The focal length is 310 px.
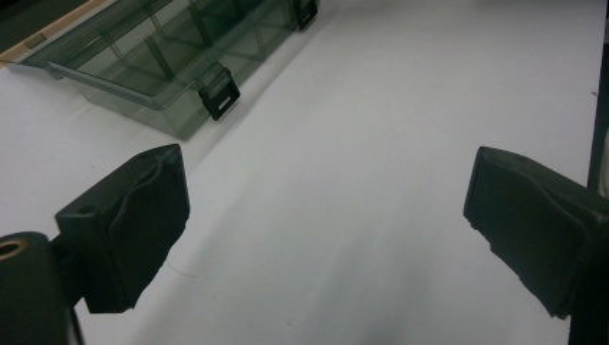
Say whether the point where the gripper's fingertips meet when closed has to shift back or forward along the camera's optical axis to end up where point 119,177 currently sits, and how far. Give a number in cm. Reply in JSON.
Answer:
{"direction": "back", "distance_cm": 3.2}

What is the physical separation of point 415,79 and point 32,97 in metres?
0.335

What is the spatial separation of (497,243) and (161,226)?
0.291 ft

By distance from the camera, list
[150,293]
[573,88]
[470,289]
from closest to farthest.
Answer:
[470,289] < [150,293] < [573,88]

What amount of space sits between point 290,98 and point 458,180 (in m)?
0.124

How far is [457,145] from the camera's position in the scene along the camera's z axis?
0.177 m

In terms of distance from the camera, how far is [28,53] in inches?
12.93

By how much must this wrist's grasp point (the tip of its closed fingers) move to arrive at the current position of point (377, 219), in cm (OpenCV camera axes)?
(3.2, 2.8, 5.0)

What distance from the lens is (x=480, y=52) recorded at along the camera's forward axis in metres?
0.222

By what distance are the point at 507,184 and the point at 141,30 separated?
31.9 cm

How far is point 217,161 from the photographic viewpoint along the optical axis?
199 millimetres

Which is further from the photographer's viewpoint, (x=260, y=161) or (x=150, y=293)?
(x=260, y=161)

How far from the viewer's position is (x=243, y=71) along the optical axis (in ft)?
0.776

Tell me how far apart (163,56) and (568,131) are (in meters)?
0.276

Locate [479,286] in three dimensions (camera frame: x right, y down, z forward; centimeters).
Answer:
(7.4, 4.8, 13.1)

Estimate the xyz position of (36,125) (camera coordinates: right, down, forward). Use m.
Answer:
(-0.222, -0.039, 0.257)

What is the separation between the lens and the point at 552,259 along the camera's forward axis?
67 mm

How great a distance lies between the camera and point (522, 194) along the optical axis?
0.242 feet

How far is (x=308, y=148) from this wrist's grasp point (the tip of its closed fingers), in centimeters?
8.6

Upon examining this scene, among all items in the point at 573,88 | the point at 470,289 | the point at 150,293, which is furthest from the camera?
the point at 573,88

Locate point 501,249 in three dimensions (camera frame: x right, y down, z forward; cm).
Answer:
(5.1, 2.0, 8.1)

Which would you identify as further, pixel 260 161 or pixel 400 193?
pixel 260 161

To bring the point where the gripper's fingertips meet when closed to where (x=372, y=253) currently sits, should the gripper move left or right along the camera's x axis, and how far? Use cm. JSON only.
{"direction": "right", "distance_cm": 2.7}

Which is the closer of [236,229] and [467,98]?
[236,229]

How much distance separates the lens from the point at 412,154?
178mm

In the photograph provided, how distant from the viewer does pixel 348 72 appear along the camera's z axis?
0.760 ft
